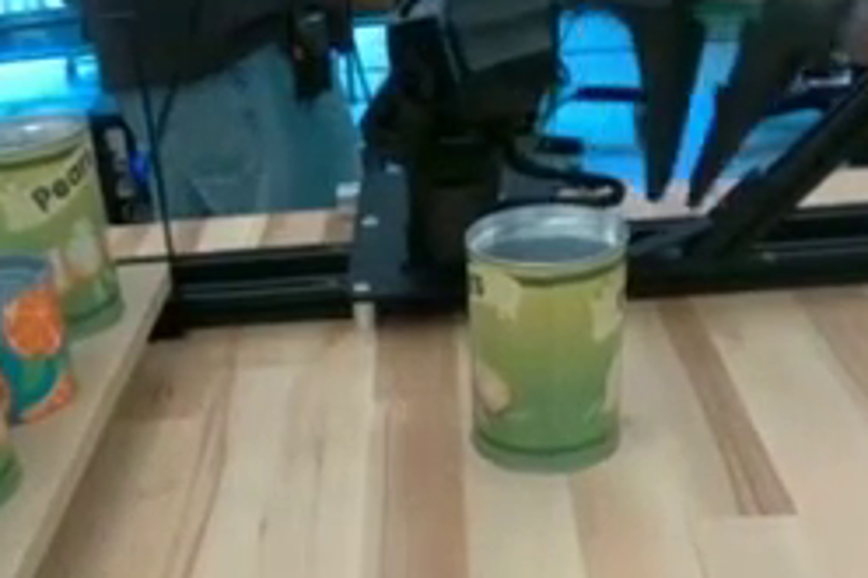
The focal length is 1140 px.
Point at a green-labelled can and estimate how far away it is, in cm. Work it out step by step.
Location: (544, 250)
Opposite edges: (546, 204), (546, 467)
Size in the image = 467 - 204 = 263 px
Real size ~ 11.4 cm
Depth = focal length * real size / size in the image = 1140 * 11.4 / 263 = 49.4 cm
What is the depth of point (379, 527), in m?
0.481
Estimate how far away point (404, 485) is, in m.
0.505
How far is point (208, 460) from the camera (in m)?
0.542
